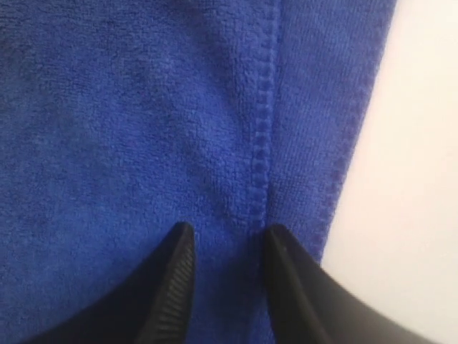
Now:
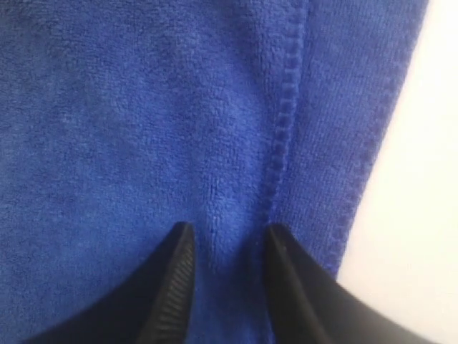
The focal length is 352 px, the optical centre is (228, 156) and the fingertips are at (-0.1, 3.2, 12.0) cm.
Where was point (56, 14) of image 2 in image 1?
[29, 39]
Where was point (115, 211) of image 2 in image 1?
[87, 232]
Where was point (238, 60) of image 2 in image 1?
[212, 83]
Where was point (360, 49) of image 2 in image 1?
[326, 73]
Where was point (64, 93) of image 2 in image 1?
[37, 115]
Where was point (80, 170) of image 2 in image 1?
[52, 192]
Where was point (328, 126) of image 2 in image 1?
[299, 146]
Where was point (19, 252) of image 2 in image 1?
out of view
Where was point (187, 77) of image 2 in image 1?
[161, 101]
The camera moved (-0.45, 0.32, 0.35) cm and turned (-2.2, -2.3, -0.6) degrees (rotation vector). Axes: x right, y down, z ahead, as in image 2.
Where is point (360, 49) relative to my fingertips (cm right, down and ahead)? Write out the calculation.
In image 1: (326, 73)
Lens distortion: small
With the camera's turn undone = (326, 73) rotated by (2.2, 2.3, 0.6) degrees = (343, 59)
Parallax in x = 343 - 360 = -17 px
Pixels from centre = 343 - 228 = 115 px
Depth = (focal length * move right - pixels from centre * move ahead) / parallax = (352 * (-0.45) - 115 * 0.35) / (-17) = (-158.4 - 40.25) / (-17) = -198.65 / (-17) = 11.7 cm
Right of the camera = (x - centre x) * depth / focal length = (360 - 228) * 11.7 / 352 = 4.4 cm
Down from the camera = (y - centre y) * depth / focal length = (49 - 156) * 11.7 / 352 = -3.6 cm
From the fingertips = (right, down, depth) - fingertips = (4.4, -3.6, 11.7) - (-0.1, 3.2, 12.0) = (4.5, -6.8, -0.3) cm
If I closed now, would that point be between the fingertips? no
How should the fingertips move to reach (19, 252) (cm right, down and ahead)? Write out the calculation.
In image 1: out of view, so can't triangulate
Estimated depth ~ 12.5 cm
Right of the camera = (x - centre x) * depth / focal length = (19 - 228) * 12.5 / 352 = -7.4 cm
Down from the camera = (y - centre y) * depth / focal length = (252 - 156) * 12.5 / 352 = 3.4 cm
From the fingertips = (right, down, depth) - fingertips = (-7.4, 3.4, 12.5) - (-0.1, 3.2, 12.0) = (-7.3, 0.2, 0.5) cm
If I closed now, would that point be between the fingertips? no
